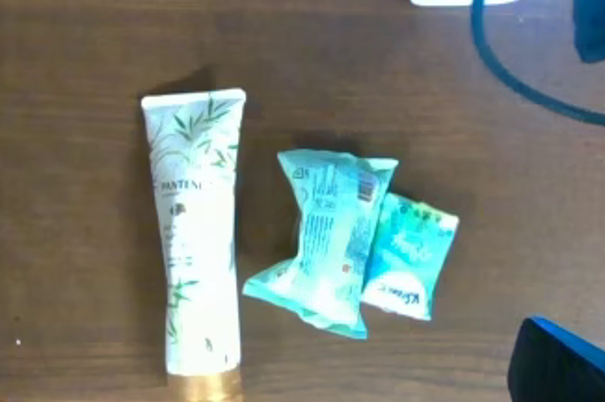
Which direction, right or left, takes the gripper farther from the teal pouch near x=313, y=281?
left

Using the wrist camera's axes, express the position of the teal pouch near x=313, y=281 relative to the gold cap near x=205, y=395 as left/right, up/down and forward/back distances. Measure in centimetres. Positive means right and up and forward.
+6.8, +7.0, +0.6

